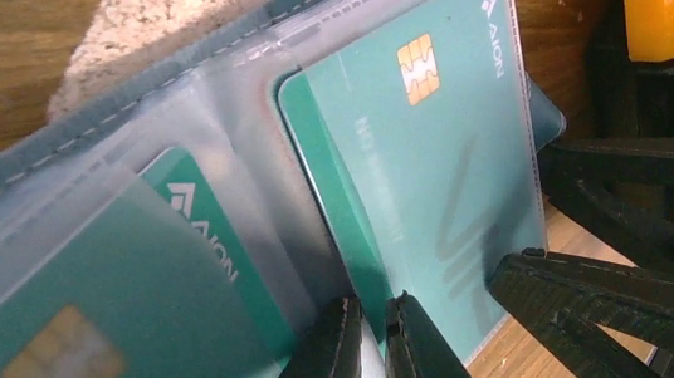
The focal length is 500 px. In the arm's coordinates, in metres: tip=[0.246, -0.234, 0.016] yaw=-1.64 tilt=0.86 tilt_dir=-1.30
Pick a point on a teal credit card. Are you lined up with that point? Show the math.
Teal credit card: at (434, 158)
Spot straight below the gripper: (372, 327)
Offset right in the image ~ 0.013 m
Offset up in the image ~ 0.032 m
Image right, in the arm's axes = (cos(yaw), sin(yaw)) = (cos(-1.64), sin(-1.64)) = (-0.069, -0.998)
Image up, in the arm's axes = (-sin(yaw), cos(yaw)) = (0.998, -0.069)
Move = offset right * image right + offset up * image up = 0.013 * (-0.069, -0.998) + 0.032 * (0.998, -0.069) = (0.031, -0.015) m
Target = tip + move = (0.246, -0.234) + (0.031, -0.015) = (0.277, -0.249) m
Distance to move = sqrt(0.031**2 + (-0.015)**2) = 0.034 m
Lined up (within 0.02 m)? 0.034 >= 0.02, so no
